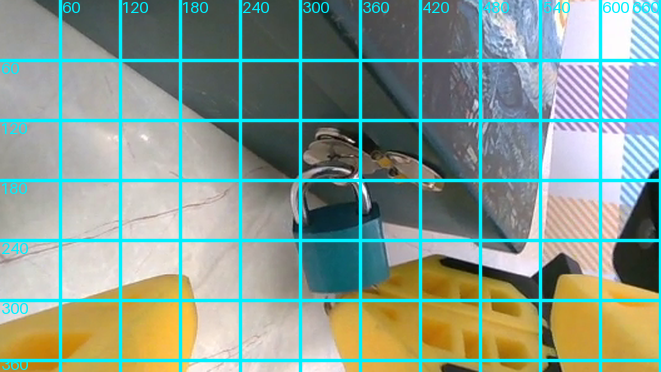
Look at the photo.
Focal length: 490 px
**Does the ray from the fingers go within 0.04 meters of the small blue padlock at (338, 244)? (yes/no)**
Yes.

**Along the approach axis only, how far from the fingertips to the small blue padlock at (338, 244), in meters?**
Around 0.036 meters.

